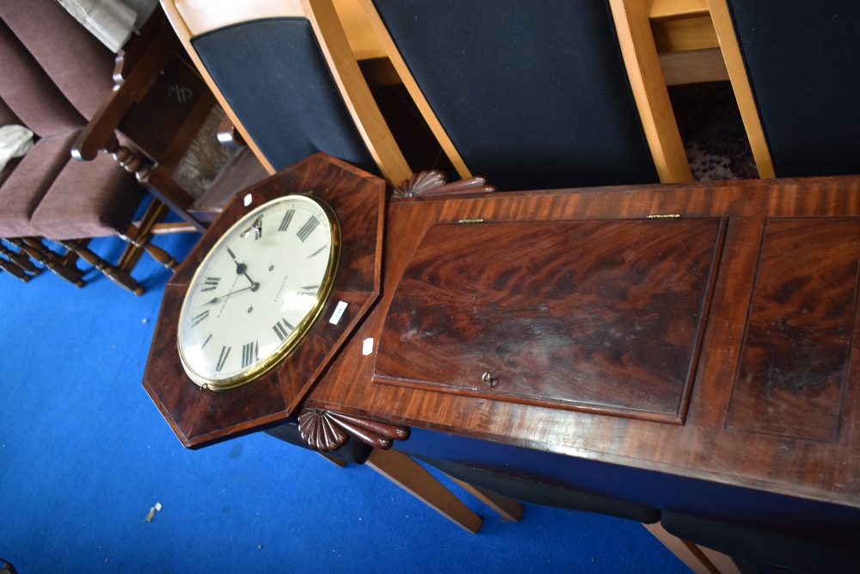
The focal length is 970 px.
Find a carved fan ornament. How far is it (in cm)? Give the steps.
Location: (341, 428)
Edges: (298, 426), (408, 436)
Size in the image = sqrt((408 - 298)^2 + (436 - 426)^2) = 110 px
Actual size: about 14.8 cm
Depth = focal length * actual size / size in the image = 970 * 14.8 / 110 = 130.5 cm
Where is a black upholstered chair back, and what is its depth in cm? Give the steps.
Location: (282, 89)
Edges: (222, 27), (371, 172)
Size in the image = sqrt((371 - 222)^2 + (172 - 27)^2) = 208 px
Actual size: about 35.7 cm
Depth = focal length * actual size / size in the image = 970 * 35.7 / 208 = 166.5 cm
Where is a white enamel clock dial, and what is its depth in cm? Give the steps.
Location: (259, 291)
Edges: (195, 382), (321, 201)
Size in the image = sqrt((321 - 195)^2 + (382 - 201)^2) = 221 px
Actual size: about 34.2 cm
Depth = focal length * actual size / size in the image = 970 * 34.2 / 221 = 150.1 cm
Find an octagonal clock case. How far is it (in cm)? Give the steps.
Location: (267, 300)
Edges: (174, 429), (359, 171)
Size in the image = sqrt((359 - 174)^2 + (429 - 171)^2) = 317 px
Actual size: about 48.8 cm
Depth = focal length * actual size / size in the image = 970 * 48.8 / 317 = 149.3 cm
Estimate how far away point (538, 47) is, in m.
1.372
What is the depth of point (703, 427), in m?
1.055
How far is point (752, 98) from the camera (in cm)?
128.8
